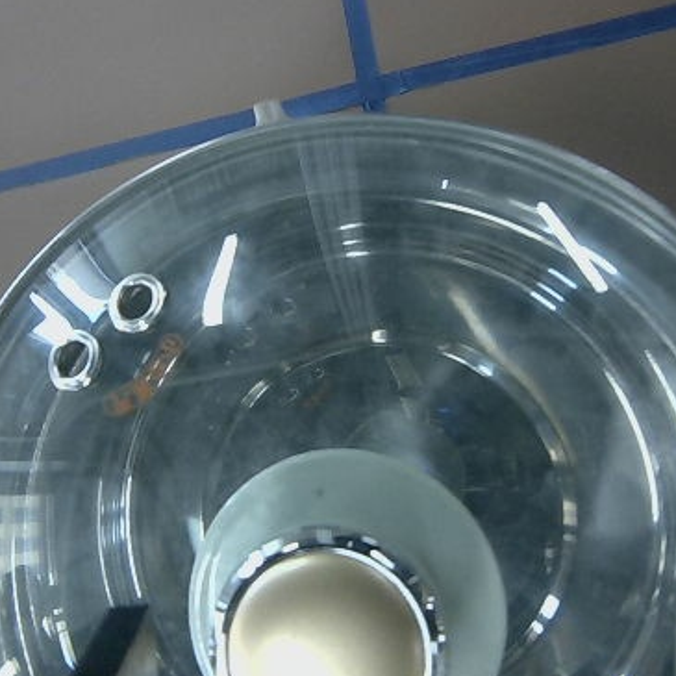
What move do the gripper fingers need, in their own frame, to reach the pot located at (306,469), in cm? Left 2.0 cm, up 2.2 cm, forward 2.4 cm
